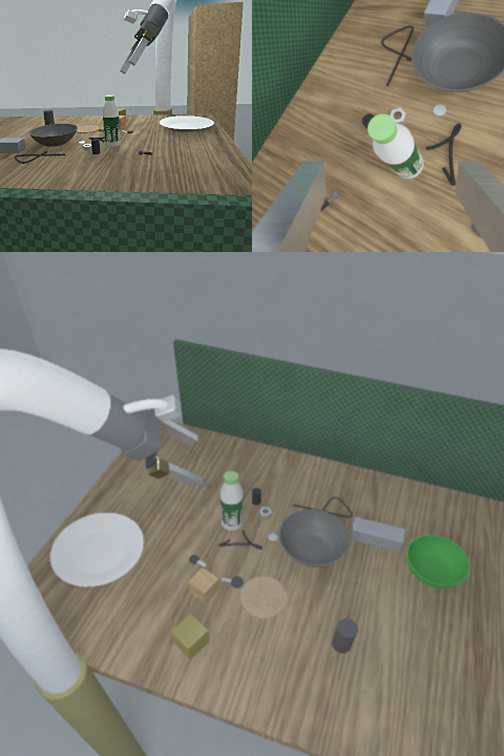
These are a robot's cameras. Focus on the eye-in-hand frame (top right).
Find the real distance, not the image one, between the bowl near x=463, y=52 and the bolt near x=331, y=199. I'd say 34.9 cm.
What's the depth to the nut near x=397, y=112? Looks like 42.3 cm.
How long would a straight line from the bottle near x=395, y=146 to the coin near x=439, y=110 be? Straight line: 17.0 cm.
Could you work out the distance between point x=420, y=10 and the nut near x=397, y=112? It's about 24.6 cm.
